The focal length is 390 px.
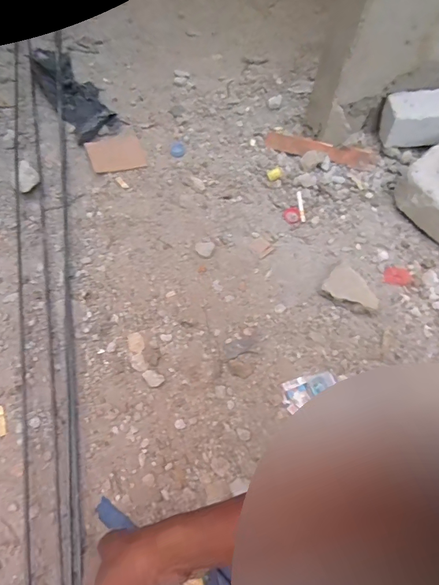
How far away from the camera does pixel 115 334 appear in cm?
63.2

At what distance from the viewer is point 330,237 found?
72.6cm

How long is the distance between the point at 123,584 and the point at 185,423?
232mm

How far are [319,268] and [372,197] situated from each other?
0.200 metres

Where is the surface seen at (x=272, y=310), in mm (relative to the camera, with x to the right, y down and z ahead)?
(88, 30, 656)

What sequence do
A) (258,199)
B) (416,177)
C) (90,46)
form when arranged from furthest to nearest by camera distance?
1. (90,46)
2. (258,199)
3. (416,177)

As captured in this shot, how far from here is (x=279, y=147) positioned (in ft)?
2.760

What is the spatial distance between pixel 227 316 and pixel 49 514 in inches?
14.55

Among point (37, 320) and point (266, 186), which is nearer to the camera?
point (37, 320)

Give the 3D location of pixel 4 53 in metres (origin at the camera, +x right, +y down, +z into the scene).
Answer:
(-0.483, -0.538, 0.886)

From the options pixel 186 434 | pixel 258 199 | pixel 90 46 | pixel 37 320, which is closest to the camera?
pixel 186 434

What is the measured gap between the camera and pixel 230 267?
27.33 inches

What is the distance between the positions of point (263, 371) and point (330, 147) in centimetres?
48.7

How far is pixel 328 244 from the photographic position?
719 mm

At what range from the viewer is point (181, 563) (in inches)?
14.14

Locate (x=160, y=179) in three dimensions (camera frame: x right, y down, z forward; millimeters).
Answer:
(-118, -229, 793)

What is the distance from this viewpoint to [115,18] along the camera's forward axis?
1.023 m

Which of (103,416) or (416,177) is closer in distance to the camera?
(103,416)

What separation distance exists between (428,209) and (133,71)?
2.375ft

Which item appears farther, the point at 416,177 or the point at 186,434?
the point at 416,177

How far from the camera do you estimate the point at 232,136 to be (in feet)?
2.819

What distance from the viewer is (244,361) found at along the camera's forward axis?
613 millimetres

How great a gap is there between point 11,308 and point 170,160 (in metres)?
0.422
